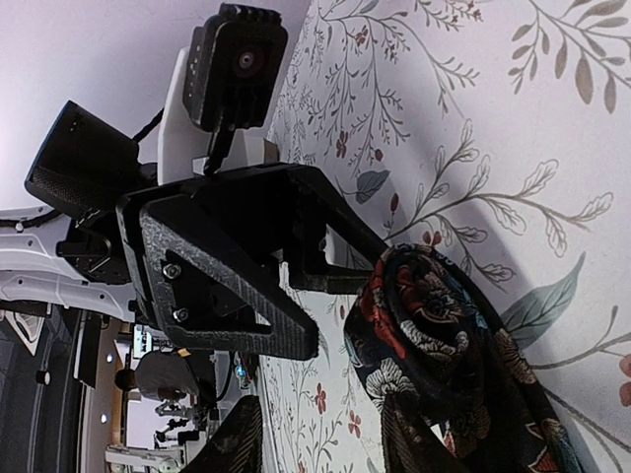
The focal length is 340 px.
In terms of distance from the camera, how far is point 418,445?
6.2 cm

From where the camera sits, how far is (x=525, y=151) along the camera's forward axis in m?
0.08

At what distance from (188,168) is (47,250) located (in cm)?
17.5

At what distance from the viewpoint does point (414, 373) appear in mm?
79

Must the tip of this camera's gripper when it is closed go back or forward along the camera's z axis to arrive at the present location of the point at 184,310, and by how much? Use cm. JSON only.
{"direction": "forward", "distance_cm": 3.8}

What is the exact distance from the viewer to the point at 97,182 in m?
0.17

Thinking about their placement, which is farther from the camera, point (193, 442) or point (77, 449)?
point (77, 449)

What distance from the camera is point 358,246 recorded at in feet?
0.46

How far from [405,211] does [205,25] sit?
11.2cm

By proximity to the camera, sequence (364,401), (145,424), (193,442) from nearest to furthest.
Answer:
(364,401) < (193,442) < (145,424)

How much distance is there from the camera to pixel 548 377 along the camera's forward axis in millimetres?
68

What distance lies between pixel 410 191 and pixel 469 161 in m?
0.04

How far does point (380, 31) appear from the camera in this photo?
17.1cm

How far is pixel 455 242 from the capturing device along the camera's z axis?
4.33 inches

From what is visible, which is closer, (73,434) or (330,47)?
(330,47)

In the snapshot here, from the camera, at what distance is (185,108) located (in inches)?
5.47

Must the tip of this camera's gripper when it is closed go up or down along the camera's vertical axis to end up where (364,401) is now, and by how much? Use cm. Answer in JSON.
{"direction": "down", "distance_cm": 3.0}

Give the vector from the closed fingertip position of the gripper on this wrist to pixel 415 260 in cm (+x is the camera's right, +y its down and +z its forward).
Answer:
(2.9, -4.4, 0.7)

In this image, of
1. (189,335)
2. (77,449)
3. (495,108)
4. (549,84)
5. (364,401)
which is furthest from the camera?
(77,449)

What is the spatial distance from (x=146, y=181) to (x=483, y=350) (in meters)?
0.20

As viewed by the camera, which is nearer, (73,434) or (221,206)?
(221,206)

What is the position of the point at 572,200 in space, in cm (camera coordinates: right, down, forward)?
(6.5, -0.9, 6.9)

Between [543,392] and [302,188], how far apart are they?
0.427 feet

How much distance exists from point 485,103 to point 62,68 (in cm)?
54.3

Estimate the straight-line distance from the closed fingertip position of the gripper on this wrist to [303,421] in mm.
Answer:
154

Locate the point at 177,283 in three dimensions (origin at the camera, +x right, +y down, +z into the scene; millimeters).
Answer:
(-56, 20, 127)

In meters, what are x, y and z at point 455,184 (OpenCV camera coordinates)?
(0.049, -0.018, 0.112)
